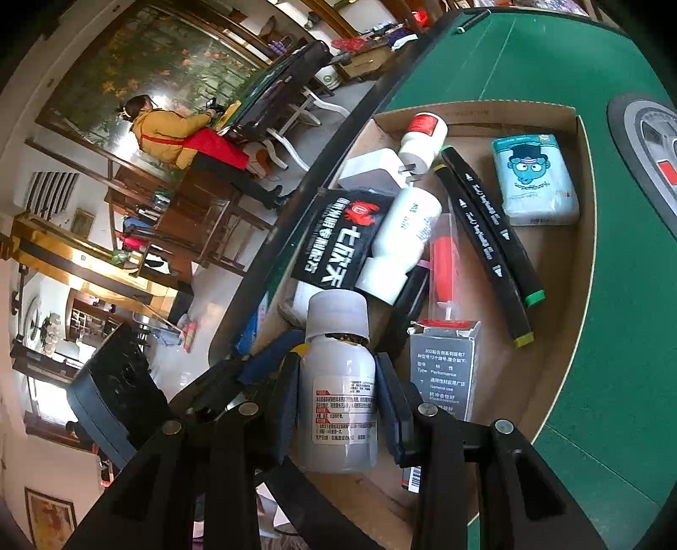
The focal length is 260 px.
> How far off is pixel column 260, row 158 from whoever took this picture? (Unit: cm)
219.6 cm
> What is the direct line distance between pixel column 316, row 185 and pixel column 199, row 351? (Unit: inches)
91.2 in
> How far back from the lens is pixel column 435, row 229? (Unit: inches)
5.3 in
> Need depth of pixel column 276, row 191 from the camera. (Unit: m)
1.963 m
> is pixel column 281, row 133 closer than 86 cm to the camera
No
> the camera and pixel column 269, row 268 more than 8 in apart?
Yes
